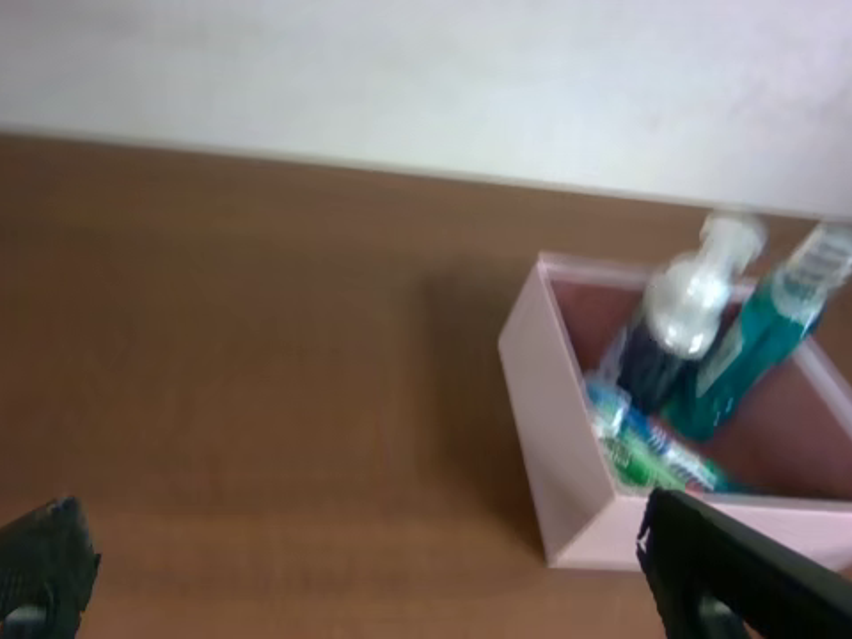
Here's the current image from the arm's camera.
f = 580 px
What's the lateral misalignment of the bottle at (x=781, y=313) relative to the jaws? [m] Right by 0.259 m.
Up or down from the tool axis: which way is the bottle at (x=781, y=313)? Down.
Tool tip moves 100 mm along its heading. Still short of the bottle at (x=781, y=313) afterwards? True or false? True.
